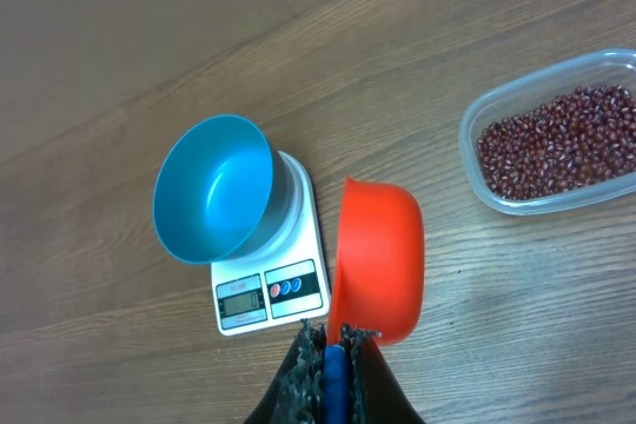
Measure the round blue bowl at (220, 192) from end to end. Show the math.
Physical size ≈ 16.4 cm
Endpoints: (220, 116), (220, 259)
Apparent size = 259 - 116 = 143 px
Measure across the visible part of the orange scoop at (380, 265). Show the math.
Physical size ≈ 2.7 cm
Endpoints: (337, 260), (422, 270)
Apparent size = sqrt((422 - 337)^2 + (270 - 260)^2) = 86 px
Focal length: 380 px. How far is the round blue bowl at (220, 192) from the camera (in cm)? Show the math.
Distance from the camera = focal length * physical size / apparent size = 380 * 16.4 / 143 = 43.6 cm
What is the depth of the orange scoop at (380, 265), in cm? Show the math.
Distance from the camera = focal length * physical size / apparent size = 380 * 2.7 / 86 = 11.9 cm
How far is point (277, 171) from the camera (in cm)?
39.0
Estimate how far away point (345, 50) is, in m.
0.517
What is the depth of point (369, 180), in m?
0.452
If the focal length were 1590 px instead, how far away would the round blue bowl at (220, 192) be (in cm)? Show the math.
Distance from the camera = focal length * physical size / apparent size = 1590 * 16.4 / 143 = 182.3 cm
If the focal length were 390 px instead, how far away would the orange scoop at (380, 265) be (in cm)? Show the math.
Distance from the camera = focal length * physical size / apparent size = 390 * 2.7 / 86 = 12.2 cm
